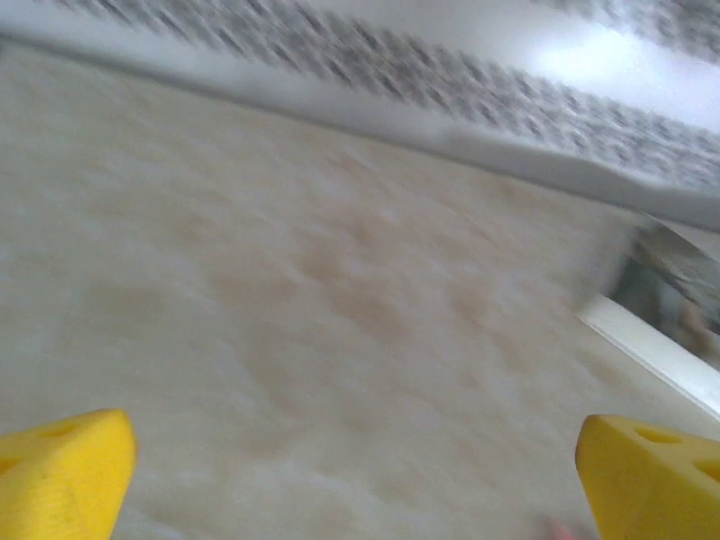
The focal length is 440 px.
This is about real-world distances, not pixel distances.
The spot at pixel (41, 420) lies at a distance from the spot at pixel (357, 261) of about 245 millimetres.
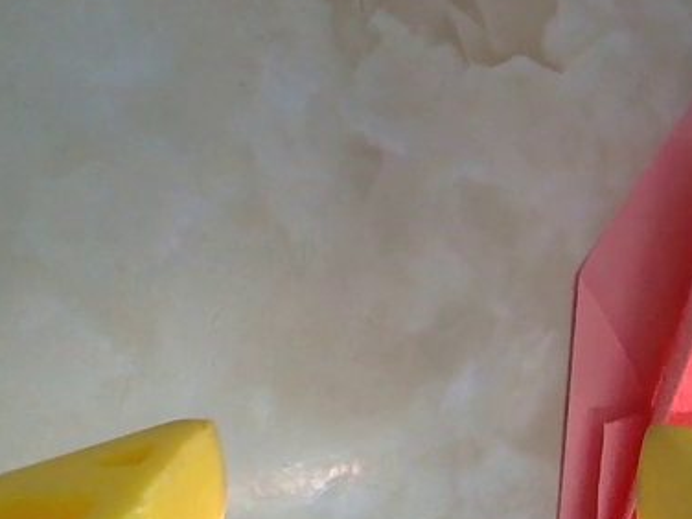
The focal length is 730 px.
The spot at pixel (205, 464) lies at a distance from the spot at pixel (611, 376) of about 161 millimetres.
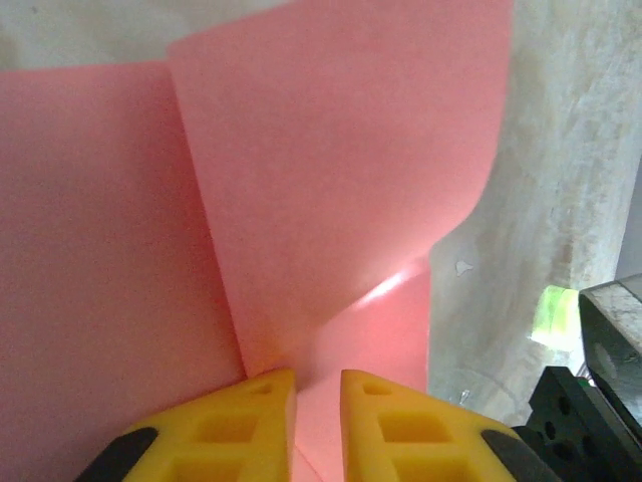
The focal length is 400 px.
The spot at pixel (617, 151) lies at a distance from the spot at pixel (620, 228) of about 143 millimetres.
